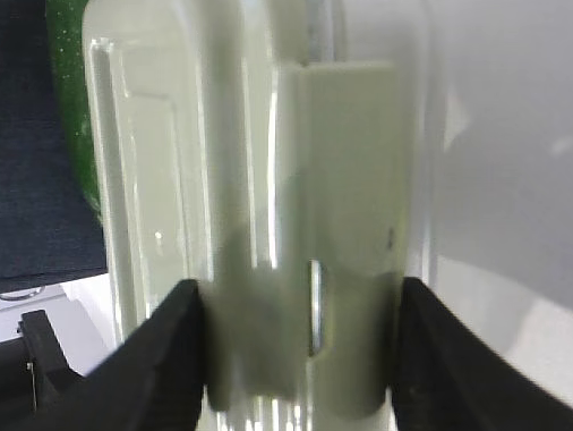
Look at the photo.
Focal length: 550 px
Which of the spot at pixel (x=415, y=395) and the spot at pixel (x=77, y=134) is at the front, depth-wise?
the spot at pixel (x=415, y=395)
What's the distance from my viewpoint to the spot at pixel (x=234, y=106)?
10 cm
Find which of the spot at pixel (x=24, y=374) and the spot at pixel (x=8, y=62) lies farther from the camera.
the spot at pixel (x=24, y=374)
